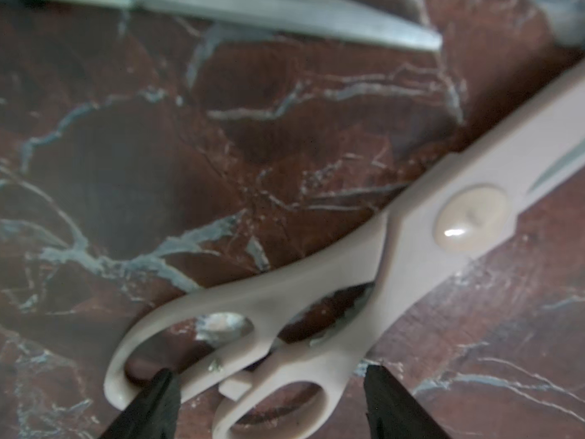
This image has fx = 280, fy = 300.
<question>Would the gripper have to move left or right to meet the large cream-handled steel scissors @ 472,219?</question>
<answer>Pretty sure it's right.</answer>
